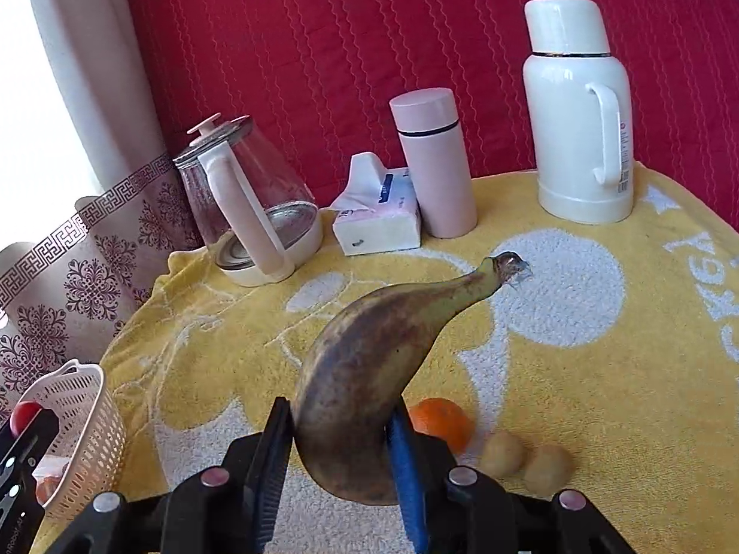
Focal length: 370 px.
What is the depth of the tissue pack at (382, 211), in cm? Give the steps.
True size: about 9.2 cm
Endpoints: (334, 220), (417, 206)
Size in the image = sqrt((417 - 334)^2 + (220 - 206)^2) = 84 px
Depth = focal length * true size / size in the image = 370 * 9.2 / 84 = 40.5 cm
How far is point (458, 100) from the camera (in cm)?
64.0
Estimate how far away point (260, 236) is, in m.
0.35
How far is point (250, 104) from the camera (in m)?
0.76
